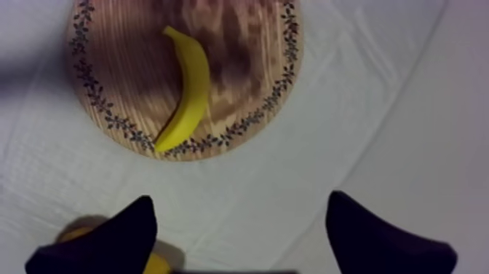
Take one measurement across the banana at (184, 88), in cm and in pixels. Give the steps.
True span ≈ 12.5 cm
Endpoints: (180, 143), (188, 36)
Apparent span = sqrt((188 - 180)^2 + (143 - 36)^2) = 107 px
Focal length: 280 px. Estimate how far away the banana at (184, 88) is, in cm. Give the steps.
Depth = focal length * true span / apparent span = 280 * 12.5 / 107 = 32.7 cm
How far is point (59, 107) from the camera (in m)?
0.281
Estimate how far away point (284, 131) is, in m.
0.431
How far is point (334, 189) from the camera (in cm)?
53.5
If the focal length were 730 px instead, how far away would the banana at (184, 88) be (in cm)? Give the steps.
Depth = focal length * true span / apparent span = 730 * 12.5 / 107 = 85.3 cm
